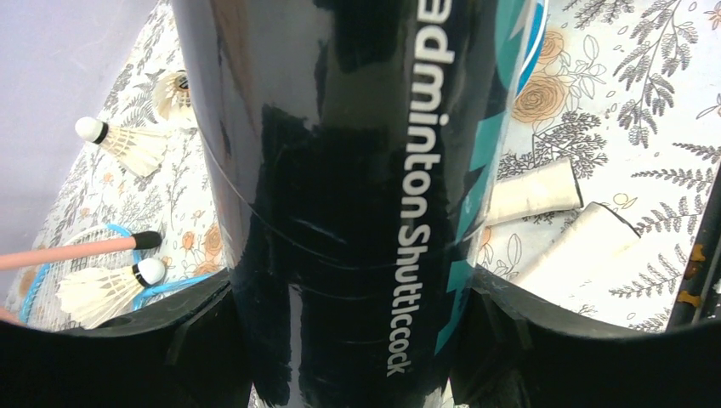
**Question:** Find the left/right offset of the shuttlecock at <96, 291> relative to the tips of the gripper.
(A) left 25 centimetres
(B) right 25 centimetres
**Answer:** (A)

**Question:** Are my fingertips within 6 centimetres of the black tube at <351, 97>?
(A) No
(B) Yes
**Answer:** (A)

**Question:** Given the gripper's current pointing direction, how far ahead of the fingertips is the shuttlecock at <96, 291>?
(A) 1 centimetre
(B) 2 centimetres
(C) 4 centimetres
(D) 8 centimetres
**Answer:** (D)

